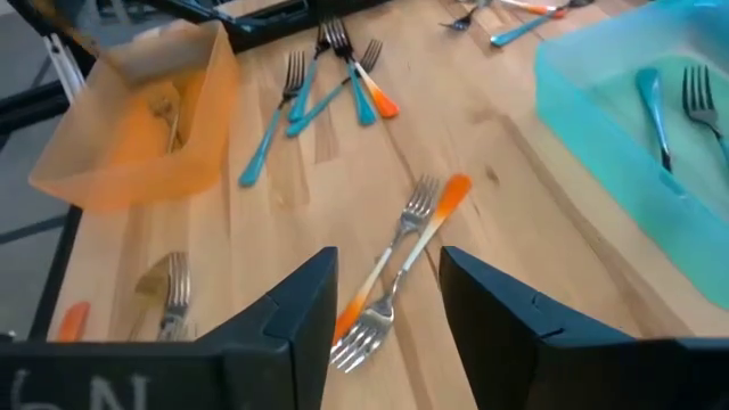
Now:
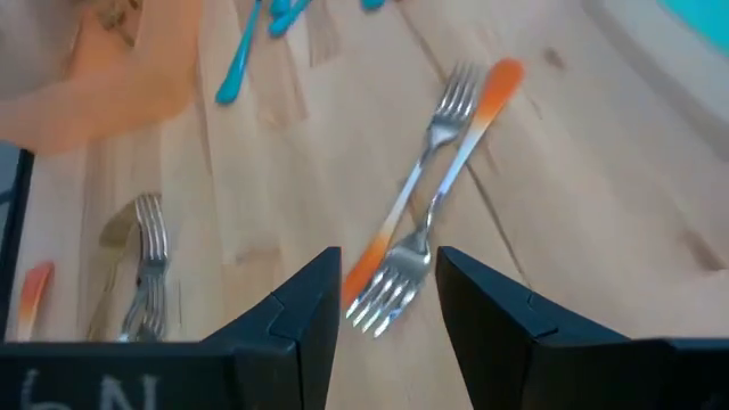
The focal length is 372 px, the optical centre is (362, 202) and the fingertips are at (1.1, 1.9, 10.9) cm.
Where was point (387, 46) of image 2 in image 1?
[374, 154]
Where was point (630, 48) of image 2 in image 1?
[545, 175]
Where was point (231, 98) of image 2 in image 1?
[251, 182]
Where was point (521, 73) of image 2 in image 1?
[469, 185]
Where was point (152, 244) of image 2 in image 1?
[176, 293]
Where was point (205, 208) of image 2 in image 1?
[223, 268]
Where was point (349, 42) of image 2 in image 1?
[346, 148]
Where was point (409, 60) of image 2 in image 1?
[389, 167]
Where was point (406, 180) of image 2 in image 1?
[380, 257]
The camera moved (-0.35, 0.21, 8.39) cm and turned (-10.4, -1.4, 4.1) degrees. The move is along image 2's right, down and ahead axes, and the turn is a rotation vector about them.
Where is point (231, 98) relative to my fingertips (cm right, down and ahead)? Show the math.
Match in image 1: (251, 182)
Lens distortion: small
With the camera's turn undone = (251, 182) rotated by (10.4, 1.4, -4.1) degrees = (255, 121)
Disparity in x = 255 - 231 = 24 px
Pixels from centre = 255 - 362 = -107 px
Depth = (focal length * move right - pixels from centre * move ahead) / disparity = (372 * (-0.35) - (-107) * 8.39) / 24 = (-130.2 - (-897.73)) / 24 = 767.53 / 24 = 32.0 cm
Right of the camera = (x - centre x) * depth / focal length = (231 - 362) * 32.0 / 372 = -11.3 cm
Down from the camera = (y - centre y) * depth / focal length = (98 - 202) * 32.0 / 372 = -8.9 cm
Offset = (right, down, depth) - fingertips = (-11.3, -8.9, 32.0) - (1.1, 1.9, 10.9) = (-12.4, -10.8, 21.1) cm
Between the fingers? no
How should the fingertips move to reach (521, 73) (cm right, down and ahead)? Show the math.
Match in image 1: (469, 185)
Lens distortion: small
With the camera's turn undone = (469, 185) rotated by (10.4, 1.4, -4.1) degrees = (478, 107)
Disparity in x = 478 - 521 = -43 px
Pixels from centre = 478 - 362 = 116 px
Depth = (focal length * move right - pixels from centre * move ahead) / disparity = (372 * (-0.35) - 116 * 8.39) / (-43) = (-130.2 - 973.24) / (-43) = -1103.44 / (-43) = 25.7 cm
Right of the camera = (x - centre x) * depth / focal length = (521 - 362) * 25.7 / 372 = 11.0 cm
Down from the camera = (y - centre y) * depth / focal length = (73 - 202) * 25.7 / 372 = -8.9 cm
Offset = (right, down, depth) - fingertips = (11.0, -8.9, 25.7) - (1.1, 1.9, 10.9) = (9.9, -10.8, 14.8) cm
Between the fingers? no
